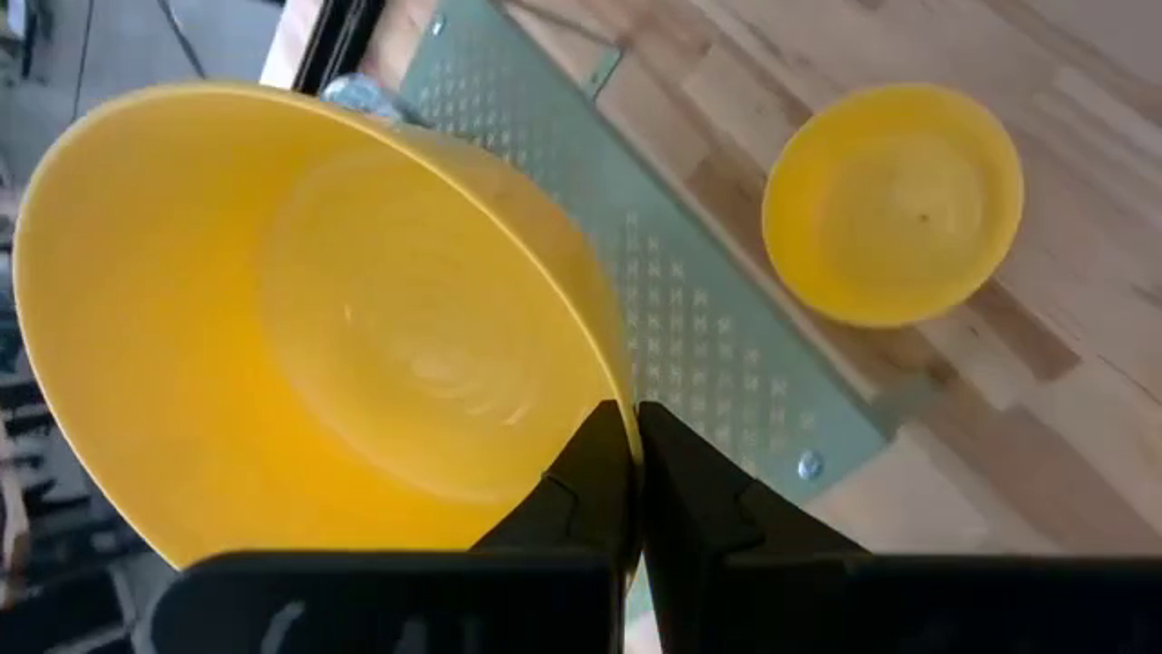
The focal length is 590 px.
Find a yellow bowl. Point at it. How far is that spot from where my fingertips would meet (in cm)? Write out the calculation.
Where the fingertips would meet: pixel (639, 435), depth: about 11.0 cm
Yellow bowl: pixel (894, 200), depth: about 33.6 cm
Ahead = object depth - fingertip depth = 33.6 - 11.0 = 22.6 cm
Right of the fingertips: about 16.8 cm
Down from the fingertips: about -9.5 cm
Straight-line distance = sqrt(ahead^2 + right^2 + down^2) = sqrt(22.6^2 + 16.8^2 + (-9.5)^2) = 29.7 cm
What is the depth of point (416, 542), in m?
0.147
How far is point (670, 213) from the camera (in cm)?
25.6
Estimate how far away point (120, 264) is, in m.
0.127
